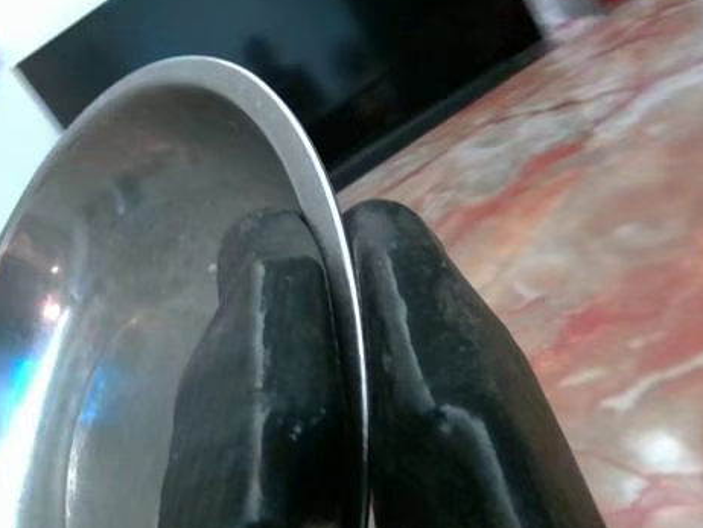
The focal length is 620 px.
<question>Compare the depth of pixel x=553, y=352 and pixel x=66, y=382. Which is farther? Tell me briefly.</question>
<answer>The farther one is pixel x=553, y=352.</answer>
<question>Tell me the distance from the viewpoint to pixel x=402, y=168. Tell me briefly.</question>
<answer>The camera is 0.848 m from pixel x=402, y=168.</answer>
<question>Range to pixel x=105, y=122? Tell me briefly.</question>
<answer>Looks like 0.167 m.</answer>
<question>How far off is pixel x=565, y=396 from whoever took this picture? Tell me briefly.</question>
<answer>About 0.325 m.</answer>
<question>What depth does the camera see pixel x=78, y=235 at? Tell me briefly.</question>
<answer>I'd estimate 0.190 m.</answer>
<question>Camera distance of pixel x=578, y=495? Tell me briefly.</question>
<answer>0.072 m.</answer>
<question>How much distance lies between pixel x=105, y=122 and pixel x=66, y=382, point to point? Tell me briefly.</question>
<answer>Somewhere around 0.087 m.</answer>
